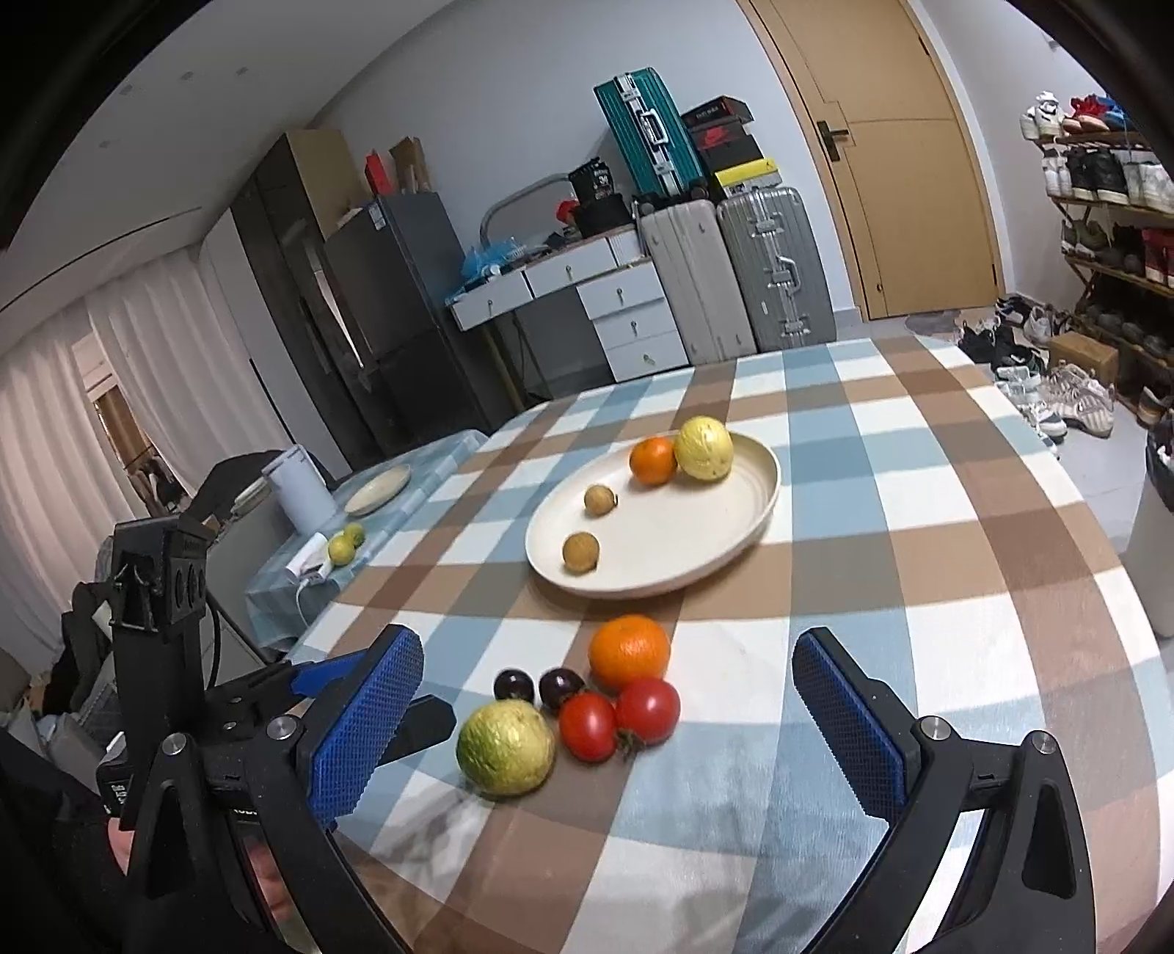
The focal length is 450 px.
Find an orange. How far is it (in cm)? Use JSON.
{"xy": [631, 652], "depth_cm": 21.3}
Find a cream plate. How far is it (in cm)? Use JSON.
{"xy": [703, 543], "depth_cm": 30.5}
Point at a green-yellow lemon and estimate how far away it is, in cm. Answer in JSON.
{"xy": [505, 746], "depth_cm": 17.7}
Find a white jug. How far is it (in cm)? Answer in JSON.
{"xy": [296, 489], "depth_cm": 100.2}
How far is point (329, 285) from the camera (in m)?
2.028
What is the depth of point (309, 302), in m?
2.123
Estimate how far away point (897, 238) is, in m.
1.598
